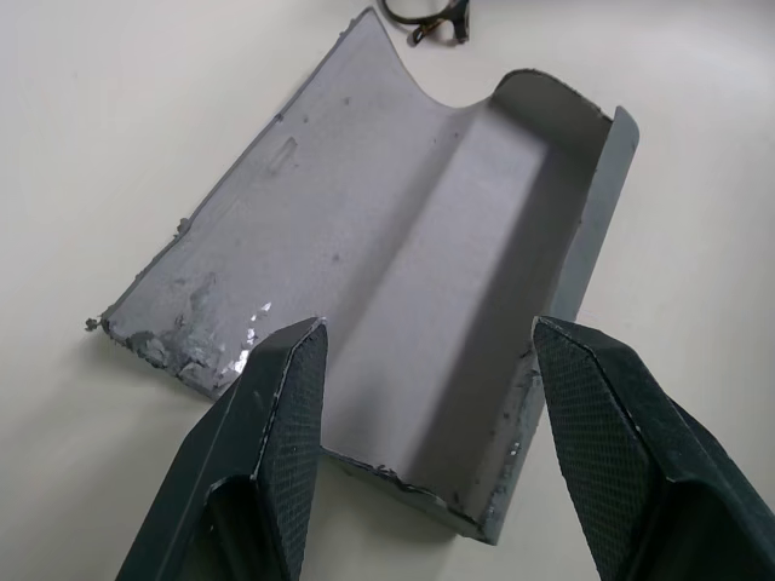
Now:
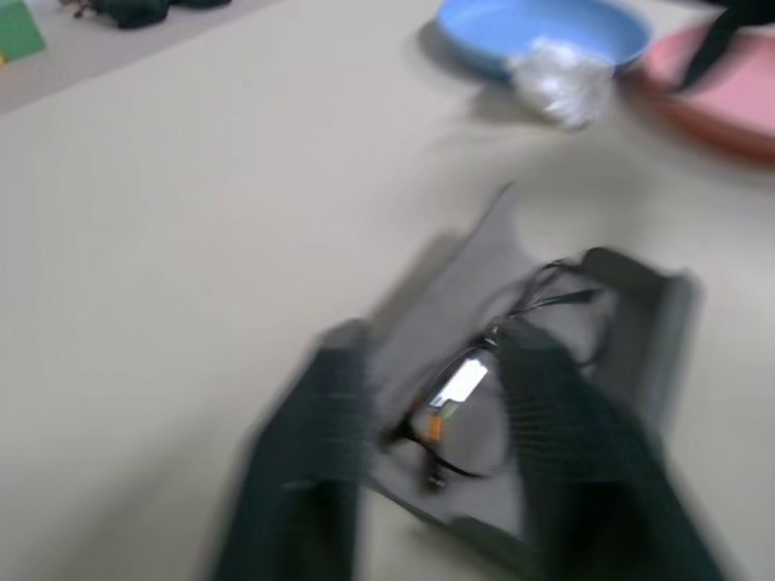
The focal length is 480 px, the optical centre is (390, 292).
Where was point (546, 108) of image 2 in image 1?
out of view
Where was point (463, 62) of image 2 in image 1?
out of view
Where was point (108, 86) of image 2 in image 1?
out of view
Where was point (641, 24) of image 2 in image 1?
out of view
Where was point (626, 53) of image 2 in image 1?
out of view
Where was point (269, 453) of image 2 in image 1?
on the gripper
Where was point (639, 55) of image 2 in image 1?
out of view
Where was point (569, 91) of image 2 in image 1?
out of view
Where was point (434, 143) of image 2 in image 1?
out of view
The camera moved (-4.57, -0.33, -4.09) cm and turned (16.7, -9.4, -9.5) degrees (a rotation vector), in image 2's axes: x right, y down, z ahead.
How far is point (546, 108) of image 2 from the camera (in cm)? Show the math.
In image 1: out of view, so can't triangulate
Estimated depth ≈ 35.9 cm
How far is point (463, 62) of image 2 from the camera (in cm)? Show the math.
In image 1: out of view, so can't triangulate
Estimated depth ≈ 42.5 cm
